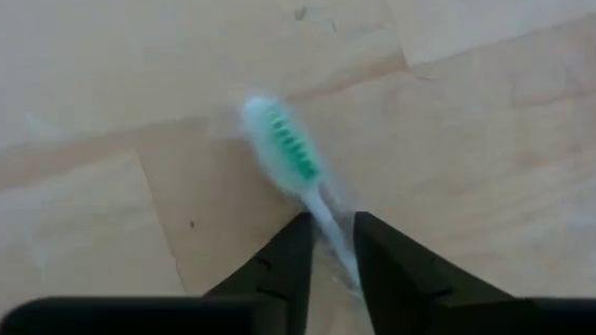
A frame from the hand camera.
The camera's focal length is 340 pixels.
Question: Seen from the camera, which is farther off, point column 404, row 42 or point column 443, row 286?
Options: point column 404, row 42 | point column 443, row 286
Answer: point column 404, row 42

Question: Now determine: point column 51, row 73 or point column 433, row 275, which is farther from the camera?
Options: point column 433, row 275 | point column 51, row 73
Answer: point column 51, row 73

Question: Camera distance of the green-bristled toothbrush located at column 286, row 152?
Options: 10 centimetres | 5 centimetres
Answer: 10 centimetres

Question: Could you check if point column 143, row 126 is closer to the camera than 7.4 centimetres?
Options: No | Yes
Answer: No

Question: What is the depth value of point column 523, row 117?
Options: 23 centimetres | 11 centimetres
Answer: 11 centimetres

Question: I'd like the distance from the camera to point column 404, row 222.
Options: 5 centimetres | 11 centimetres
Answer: 11 centimetres

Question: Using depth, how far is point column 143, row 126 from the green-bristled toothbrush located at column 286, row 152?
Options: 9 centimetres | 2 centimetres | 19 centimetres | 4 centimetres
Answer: 4 centimetres

